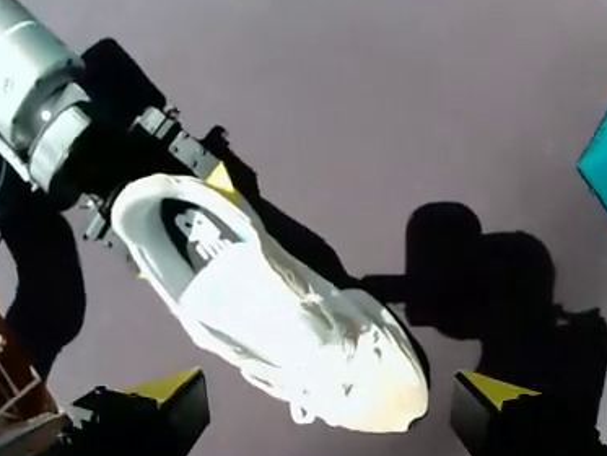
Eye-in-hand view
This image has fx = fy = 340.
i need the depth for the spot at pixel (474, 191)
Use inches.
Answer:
around 11.5 in
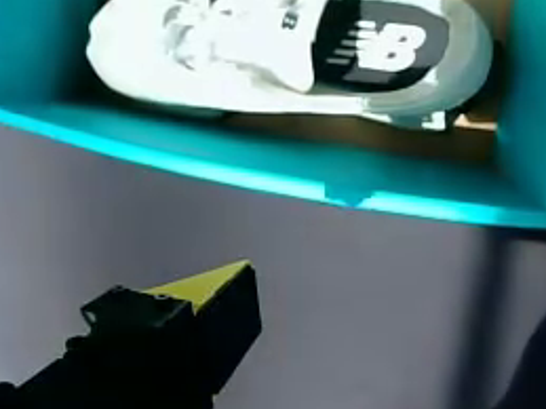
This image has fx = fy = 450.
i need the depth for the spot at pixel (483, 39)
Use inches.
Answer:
around 7.4 in
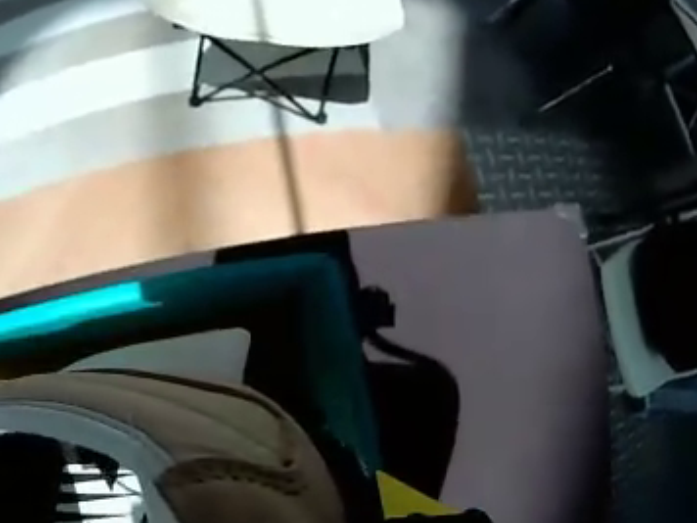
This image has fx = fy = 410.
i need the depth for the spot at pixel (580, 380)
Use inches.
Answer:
around 14.4 in
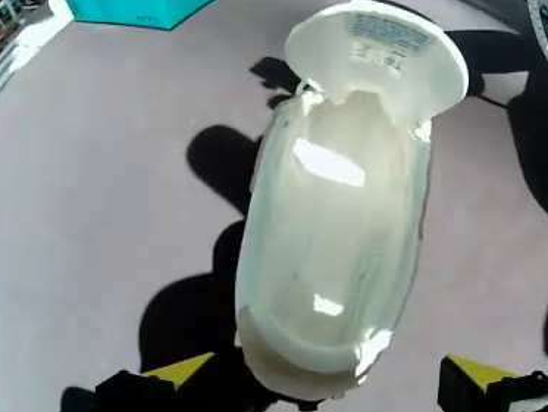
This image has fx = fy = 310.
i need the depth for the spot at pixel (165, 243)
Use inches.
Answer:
around 9.5 in
